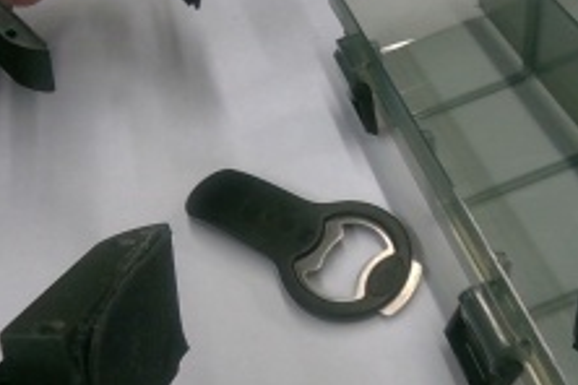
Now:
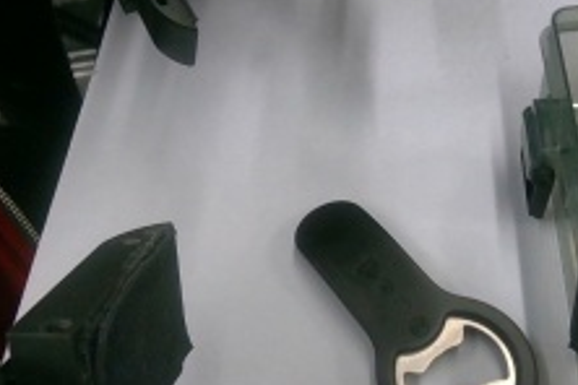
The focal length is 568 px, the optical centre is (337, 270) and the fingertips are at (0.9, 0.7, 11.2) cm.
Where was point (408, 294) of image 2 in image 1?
[289, 215]
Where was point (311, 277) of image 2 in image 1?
[207, 233]
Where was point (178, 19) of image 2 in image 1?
[28, 45]
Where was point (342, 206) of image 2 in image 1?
[220, 174]
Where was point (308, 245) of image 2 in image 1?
[199, 210]
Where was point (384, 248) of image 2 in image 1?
[261, 191]
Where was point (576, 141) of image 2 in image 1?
[373, 51]
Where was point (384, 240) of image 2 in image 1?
[260, 185]
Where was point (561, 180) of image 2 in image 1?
[378, 94]
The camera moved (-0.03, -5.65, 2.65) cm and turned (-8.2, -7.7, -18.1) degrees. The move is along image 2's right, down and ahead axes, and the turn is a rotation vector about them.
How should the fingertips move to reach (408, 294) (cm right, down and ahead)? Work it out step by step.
In image 1: (289, 215)
Lens distortion: small
Without the rotation = (289, 215) rotated by (8.2, 7.7, 18.1) degrees = (397, 132)
Disparity in y = 132 - 294 = -162 px
Pixels from centre = 132 - 270 = -138 px
Depth = (focal length · move down - pixels from centre · move ahead) / disparity = (568 · (-5.65) - (-138) · 2.65) / (-162) = (-3209.2 - (-365.7)) / (-162) = -2843.5 / (-162) = 17.6 cm
Right of the camera = (x - centre x) · depth / focal length = (408 - 337) · 17.6 / 568 = 2.2 cm
Down from the camera = (y - centre y) · depth / focal length = (294 - 270) · 17.6 / 568 = 0.7 cm
Offset = (right, down, depth) - fingertips = (2.2, 0.7, 17.6) - (0.9, 0.7, 11.2) = (1.3, 0.0, 6.4) cm
Between the fingers? no
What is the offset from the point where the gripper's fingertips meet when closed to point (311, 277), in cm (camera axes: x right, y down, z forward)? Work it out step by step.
In image 1: (207, 233)
Lens distortion: small
Without the rotation = (207, 233) rotated by (8.2, 7.7, 18.1) degrees = (313, 126)
Disparity in y = 126 - 277 = -151 px
Pixels from centre = 126 - 270 = -144 px
Depth = (focal length · move down - pixels from centre · move ahead) / disparity = (568 · (-5.65) - (-144) · 2.65) / (-151) = (-3209.2 - (-381.6)) / (-151) = -2827.6 / (-151) = 18.7 cm
Right of the camera = (x - centre x) · depth / focal length = (311 - 337) · 18.7 / 568 = -0.9 cm
Down from the camera = (y - centre y) · depth / focal length = (277 - 270) · 18.7 / 568 = 0.2 cm
Offset = (right, down, depth) - fingertips = (-0.9, 0.2, 18.7) - (0.9, 0.7, 11.2) = (-1.8, -0.5, 7.5) cm
Between the fingers? no
